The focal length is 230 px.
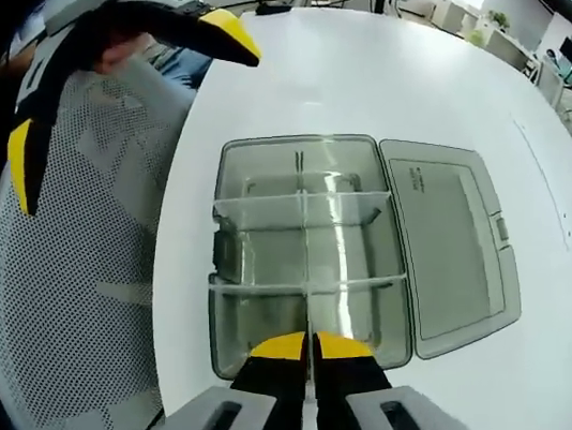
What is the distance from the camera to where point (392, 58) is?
11.81 inches

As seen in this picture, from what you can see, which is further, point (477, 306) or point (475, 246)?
point (475, 246)

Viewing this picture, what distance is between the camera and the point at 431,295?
12.1 cm

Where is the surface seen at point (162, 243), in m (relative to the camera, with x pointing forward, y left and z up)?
(0.185, 0.115, -0.024)

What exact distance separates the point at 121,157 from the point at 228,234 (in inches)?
6.33

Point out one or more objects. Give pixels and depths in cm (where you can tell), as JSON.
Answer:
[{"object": "open compartment box", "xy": [313, 255], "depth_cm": 17.1}, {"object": "desk", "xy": [392, 78], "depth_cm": 26.8}, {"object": "clear divider", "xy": [306, 282]}]

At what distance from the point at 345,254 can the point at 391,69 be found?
12.48 inches

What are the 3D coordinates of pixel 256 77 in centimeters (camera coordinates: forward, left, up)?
(27.7, 4.5, 19.5)

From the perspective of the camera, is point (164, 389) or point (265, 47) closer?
point (164, 389)

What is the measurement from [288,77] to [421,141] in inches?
7.54

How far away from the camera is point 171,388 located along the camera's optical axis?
0.131 metres

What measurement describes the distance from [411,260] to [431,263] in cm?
1.7

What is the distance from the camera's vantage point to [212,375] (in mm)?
137

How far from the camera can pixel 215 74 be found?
294mm

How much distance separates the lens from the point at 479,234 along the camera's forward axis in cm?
14.0

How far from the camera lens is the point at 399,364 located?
0.095m

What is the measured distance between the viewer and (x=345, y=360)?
0.238 feet

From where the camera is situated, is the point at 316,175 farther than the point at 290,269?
Yes
